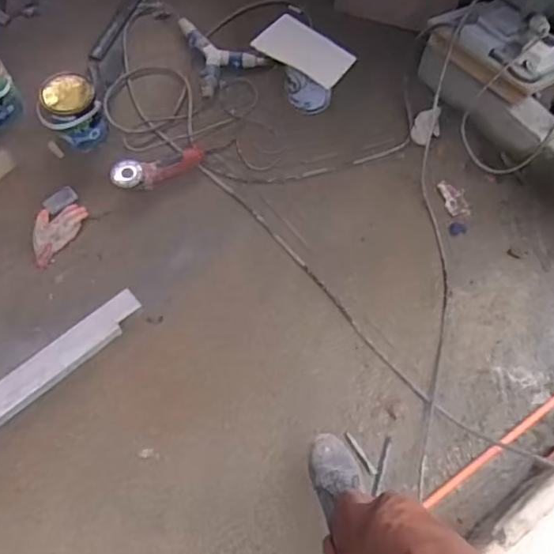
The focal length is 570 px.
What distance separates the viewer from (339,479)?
1.25m

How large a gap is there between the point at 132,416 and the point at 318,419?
0.50m

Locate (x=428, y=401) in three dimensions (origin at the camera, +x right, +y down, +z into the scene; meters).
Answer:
(0.413, 0.338, 1.550)

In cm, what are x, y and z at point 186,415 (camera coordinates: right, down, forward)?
(-24.5, 37.2, 153.8)

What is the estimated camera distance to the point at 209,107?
1960mm

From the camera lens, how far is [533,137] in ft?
5.55

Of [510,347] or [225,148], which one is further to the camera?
[225,148]

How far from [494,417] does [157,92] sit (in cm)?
150.4

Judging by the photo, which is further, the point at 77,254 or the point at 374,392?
the point at 77,254

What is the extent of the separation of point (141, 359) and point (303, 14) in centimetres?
142.0

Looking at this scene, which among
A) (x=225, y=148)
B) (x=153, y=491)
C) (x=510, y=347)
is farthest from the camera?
(x=225, y=148)

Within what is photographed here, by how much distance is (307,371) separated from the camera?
158.2 cm

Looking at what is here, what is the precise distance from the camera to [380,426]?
1.53m

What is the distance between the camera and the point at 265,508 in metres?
1.45

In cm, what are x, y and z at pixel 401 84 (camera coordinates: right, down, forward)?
(41.5, -64.5, 191.5)

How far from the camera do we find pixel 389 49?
6.461 ft

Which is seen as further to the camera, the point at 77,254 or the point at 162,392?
the point at 77,254

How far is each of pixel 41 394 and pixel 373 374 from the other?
898 mm

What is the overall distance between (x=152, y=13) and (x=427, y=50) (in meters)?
1.02

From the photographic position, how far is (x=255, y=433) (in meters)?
1.52

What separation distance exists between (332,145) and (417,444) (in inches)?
38.37

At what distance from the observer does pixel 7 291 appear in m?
1.70

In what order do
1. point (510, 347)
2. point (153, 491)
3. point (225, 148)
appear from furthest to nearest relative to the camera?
point (225, 148)
point (510, 347)
point (153, 491)
